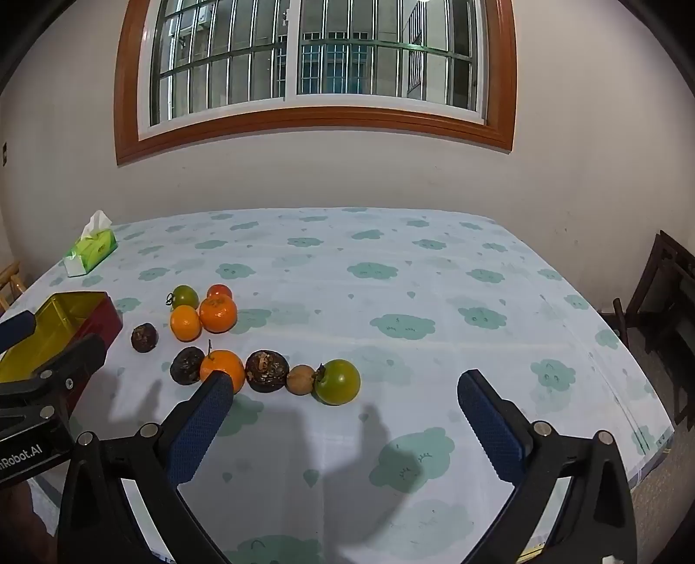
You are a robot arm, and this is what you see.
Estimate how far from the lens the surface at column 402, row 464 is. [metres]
Roughly 0.159 metres.
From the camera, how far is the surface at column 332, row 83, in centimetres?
Roughly 76.6 centimetres.
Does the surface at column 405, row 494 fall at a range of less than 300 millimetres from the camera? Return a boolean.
True
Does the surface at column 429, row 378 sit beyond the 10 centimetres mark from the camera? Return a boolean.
True
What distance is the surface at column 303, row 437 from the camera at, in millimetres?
Roughly 177 millimetres.
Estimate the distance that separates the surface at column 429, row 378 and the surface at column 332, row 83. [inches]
Roughly 40.5 inches.
